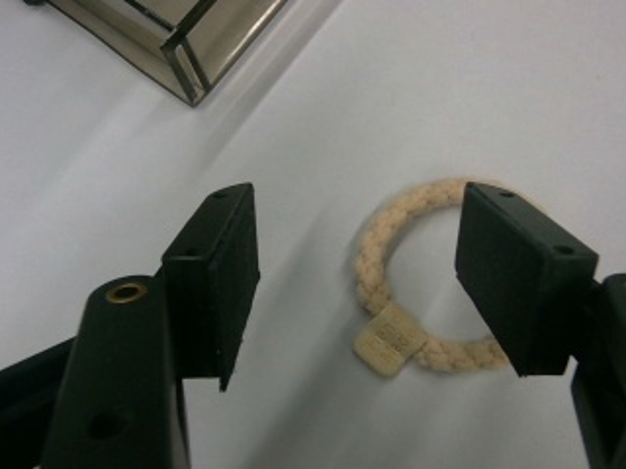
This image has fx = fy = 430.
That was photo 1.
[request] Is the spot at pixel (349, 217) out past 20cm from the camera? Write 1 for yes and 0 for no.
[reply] 0
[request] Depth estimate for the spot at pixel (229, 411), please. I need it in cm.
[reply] Approximately 11.8cm.
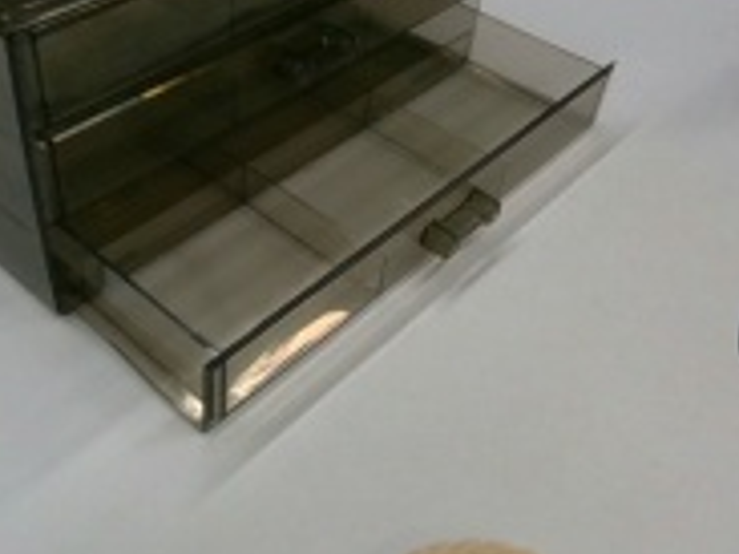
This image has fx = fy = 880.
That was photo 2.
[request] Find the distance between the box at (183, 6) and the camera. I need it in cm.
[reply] It's roughly 25.3cm from the lens.
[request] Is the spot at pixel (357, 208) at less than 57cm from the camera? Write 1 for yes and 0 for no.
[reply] 1
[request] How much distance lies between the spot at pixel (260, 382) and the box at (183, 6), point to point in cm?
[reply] About 11.5cm apart.
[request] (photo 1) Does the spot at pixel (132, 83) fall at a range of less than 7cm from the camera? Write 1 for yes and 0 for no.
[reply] 0
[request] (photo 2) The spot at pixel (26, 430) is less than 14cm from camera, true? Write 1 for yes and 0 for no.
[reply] 0
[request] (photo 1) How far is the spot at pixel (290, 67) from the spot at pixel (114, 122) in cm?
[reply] Looks like 5.9cm.
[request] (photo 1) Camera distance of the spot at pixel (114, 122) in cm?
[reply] The depth is 13.7cm.
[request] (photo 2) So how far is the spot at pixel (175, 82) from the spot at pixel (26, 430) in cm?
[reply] 11.4cm
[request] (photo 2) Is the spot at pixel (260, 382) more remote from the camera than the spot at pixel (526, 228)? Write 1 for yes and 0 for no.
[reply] 0
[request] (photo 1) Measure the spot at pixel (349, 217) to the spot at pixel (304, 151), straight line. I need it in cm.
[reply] I get 2.5cm.
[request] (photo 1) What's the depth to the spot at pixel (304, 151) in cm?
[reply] I'd estimate 13.3cm.
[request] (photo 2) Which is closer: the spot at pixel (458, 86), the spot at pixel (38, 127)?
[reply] The spot at pixel (38, 127) is nearer the lens.
